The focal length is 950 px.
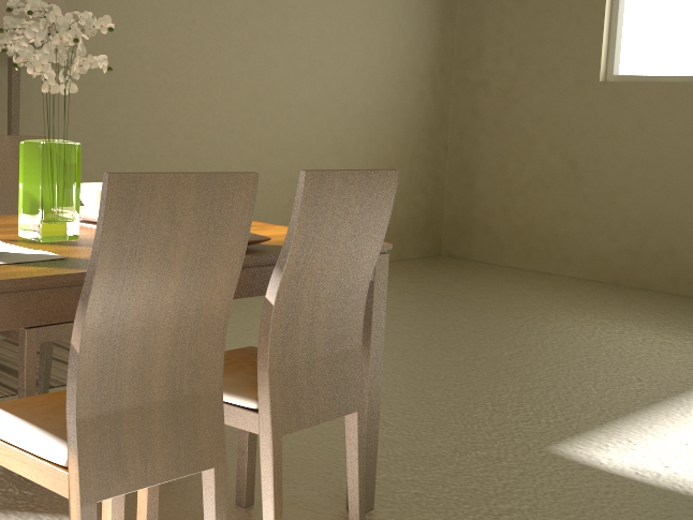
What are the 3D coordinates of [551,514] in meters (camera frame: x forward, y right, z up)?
(2.87, 0.61, -0.76)

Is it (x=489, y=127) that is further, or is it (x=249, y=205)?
(x=489, y=127)

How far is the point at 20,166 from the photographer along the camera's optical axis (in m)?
2.38

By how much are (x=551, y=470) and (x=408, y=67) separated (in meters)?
4.97

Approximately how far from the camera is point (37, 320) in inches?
75.1

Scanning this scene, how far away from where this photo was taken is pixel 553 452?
3.41m

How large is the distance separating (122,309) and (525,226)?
627cm

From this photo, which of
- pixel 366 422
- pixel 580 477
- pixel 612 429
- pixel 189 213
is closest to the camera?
pixel 189 213

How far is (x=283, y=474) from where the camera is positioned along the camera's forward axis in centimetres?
306

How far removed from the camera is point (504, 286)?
22.7ft

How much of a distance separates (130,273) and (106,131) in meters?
4.09

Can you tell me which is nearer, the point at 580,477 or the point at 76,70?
the point at 76,70

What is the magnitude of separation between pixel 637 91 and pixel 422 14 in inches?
72.3

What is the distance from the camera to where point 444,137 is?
8147 mm

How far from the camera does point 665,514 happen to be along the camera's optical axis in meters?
2.92

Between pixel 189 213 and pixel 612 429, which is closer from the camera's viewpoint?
pixel 189 213

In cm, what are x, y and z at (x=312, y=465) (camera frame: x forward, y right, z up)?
(315, -11, -68)

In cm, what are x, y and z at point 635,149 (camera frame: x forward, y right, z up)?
(708, 215, 82)

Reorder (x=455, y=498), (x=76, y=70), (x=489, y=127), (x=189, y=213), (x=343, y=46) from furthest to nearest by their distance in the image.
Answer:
(x=489, y=127) > (x=343, y=46) > (x=455, y=498) > (x=76, y=70) > (x=189, y=213)

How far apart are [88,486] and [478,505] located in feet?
4.75

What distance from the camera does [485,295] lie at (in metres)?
6.52

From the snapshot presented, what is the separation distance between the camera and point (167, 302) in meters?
1.86

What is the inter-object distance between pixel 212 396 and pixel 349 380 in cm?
51
